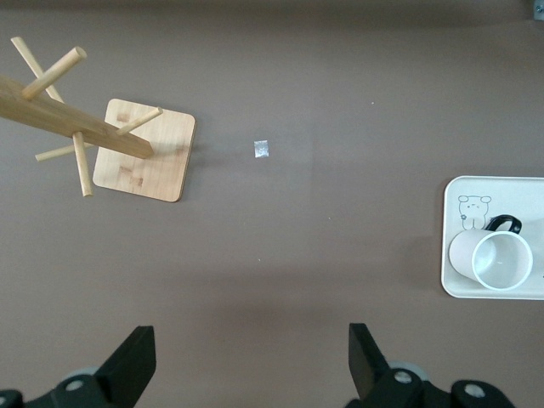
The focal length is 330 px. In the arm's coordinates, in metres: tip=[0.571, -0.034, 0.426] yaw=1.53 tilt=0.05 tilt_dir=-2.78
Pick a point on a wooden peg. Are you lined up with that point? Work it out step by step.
Wooden peg: at (76, 54)
Spot straight below the gripper: (274, 232)
Error right in the picture ≈ -0.148 m
Error up in the picture ≈ 0.184 m
Picture right, in the arm's axes = (cos(yaw), sin(yaw)) = (cos(1.53), sin(1.53)) = (0.041, 0.999)
Picture up, in the arm's axes = (-sin(yaw), cos(yaw)) = (-0.999, 0.041)
Move = error right · picture right + error up · picture up = -0.148 · (0.041, 0.999) + 0.184 · (-0.999, 0.041) = (-0.190, -0.140) m
Goal = tip + move = (0.571, -0.034) + (-0.190, -0.140) = (0.381, -0.174) m
Distance to move = √((-0.190)² + (-0.140)²) = 0.236 m
Lined up (within 0.02 m)? 0.236 ≥ 0.02, so no
